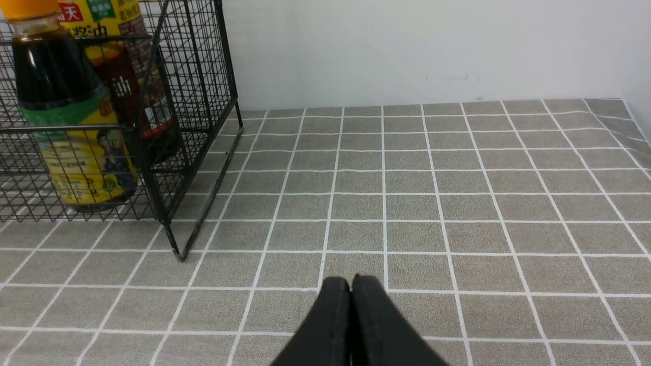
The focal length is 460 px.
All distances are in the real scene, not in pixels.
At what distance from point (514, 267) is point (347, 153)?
217mm

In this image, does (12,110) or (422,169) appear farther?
(12,110)

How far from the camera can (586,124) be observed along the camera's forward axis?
1.689ft

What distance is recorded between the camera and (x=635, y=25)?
51.8cm

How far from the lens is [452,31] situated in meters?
0.534

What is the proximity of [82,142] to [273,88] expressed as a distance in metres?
0.296

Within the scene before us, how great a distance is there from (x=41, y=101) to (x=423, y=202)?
304 millimetres

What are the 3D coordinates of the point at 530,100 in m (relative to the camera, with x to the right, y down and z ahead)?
(0.241, -0.113, 0.573)

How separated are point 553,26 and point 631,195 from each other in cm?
22.5

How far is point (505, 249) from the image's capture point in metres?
0.362

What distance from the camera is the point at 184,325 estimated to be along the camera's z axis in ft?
1.037

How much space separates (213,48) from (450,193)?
0.296 metres

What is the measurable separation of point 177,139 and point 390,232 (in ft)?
0.658

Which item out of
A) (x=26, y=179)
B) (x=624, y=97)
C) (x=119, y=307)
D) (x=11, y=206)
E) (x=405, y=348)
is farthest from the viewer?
(x=624, y=97)

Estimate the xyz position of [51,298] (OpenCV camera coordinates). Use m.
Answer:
(-0.211, 0.079, 0.344)

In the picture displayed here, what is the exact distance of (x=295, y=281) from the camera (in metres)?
0.346

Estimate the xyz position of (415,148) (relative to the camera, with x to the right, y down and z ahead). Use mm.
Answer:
(86, -46, 495)

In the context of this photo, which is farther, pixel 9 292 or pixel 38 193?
pixel 38 193

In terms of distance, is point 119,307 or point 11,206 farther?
point 11,206

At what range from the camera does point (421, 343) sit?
83mm

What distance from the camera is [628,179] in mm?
428

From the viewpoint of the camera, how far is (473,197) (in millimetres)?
418

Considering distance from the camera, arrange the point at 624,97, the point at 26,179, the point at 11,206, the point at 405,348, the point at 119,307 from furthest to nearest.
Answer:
the point at 624,97 > the point at 26,179 > the point at 11,206 > the point at 119,307 > the point at 405,348
